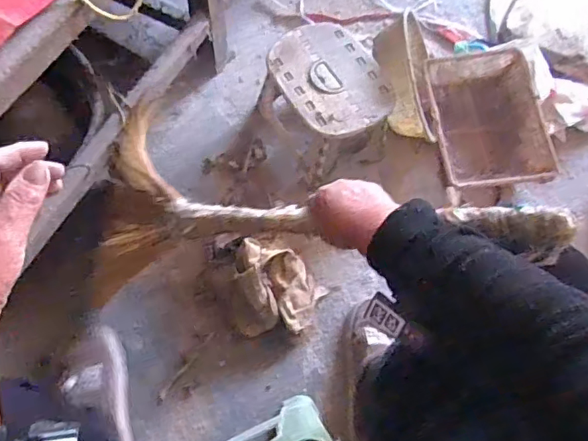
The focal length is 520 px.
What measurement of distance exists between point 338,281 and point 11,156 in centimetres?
79.0

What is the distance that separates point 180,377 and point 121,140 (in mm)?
445

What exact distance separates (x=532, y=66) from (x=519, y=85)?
52 millimetres

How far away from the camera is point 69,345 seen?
2.854 ft

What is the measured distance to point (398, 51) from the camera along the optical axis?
100.9 centimetres

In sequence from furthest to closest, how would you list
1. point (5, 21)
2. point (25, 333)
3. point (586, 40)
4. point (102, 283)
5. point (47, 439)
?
point (586, 40), point (102, 283), point (25, 333), point (5, 21), point (47, 439)

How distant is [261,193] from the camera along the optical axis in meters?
1.123

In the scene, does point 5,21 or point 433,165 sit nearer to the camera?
point 5,21

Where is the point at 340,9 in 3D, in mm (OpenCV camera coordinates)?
(130, -596, 1419)

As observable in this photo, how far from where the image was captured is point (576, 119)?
125.9 cm

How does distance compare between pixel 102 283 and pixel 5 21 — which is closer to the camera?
pixel 5 21

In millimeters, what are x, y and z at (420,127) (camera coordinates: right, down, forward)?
(258, -194, 1058)

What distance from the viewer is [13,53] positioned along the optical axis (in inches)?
22.94

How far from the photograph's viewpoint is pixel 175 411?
0.931m

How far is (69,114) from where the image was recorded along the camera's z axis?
1.005m

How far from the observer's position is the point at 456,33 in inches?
55.67

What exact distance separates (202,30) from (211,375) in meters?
0.683

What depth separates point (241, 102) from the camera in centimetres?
119.5

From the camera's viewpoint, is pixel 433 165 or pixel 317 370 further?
pixel 433 165

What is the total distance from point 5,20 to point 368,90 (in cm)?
64.2

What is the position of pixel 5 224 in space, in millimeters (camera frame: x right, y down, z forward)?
(-190, 3, 333)

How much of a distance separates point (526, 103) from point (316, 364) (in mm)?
766

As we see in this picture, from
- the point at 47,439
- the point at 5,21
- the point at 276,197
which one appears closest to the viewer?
the point at 47,439
